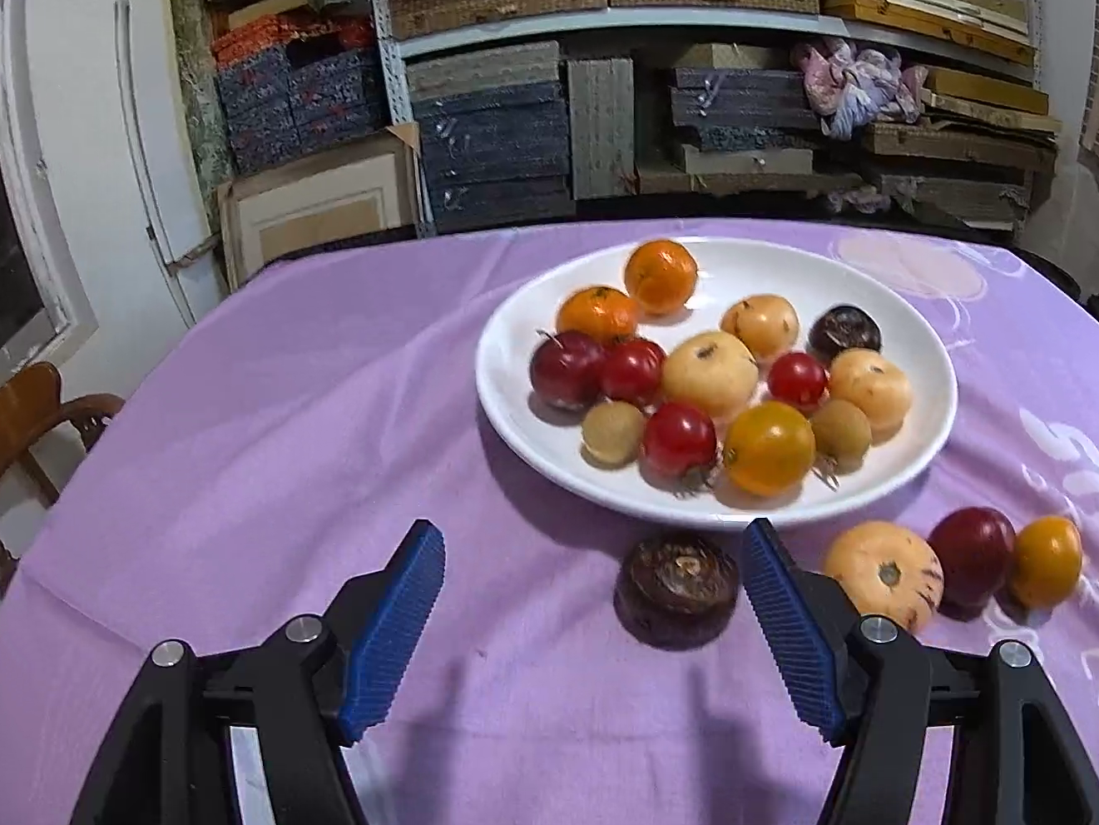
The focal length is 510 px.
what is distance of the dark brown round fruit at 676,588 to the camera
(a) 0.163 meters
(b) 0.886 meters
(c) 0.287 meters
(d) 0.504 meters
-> (a) 0.163 meters
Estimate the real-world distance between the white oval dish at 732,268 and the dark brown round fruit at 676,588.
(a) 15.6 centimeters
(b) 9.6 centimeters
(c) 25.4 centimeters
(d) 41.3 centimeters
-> (c) 25.4 centimeters
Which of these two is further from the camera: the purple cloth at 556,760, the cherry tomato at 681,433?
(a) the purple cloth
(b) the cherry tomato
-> (b) the cherry tomato
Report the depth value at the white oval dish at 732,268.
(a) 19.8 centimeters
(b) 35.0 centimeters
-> (b) 35.0 centimeters
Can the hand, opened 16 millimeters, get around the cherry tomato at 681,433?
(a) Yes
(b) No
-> (b) No
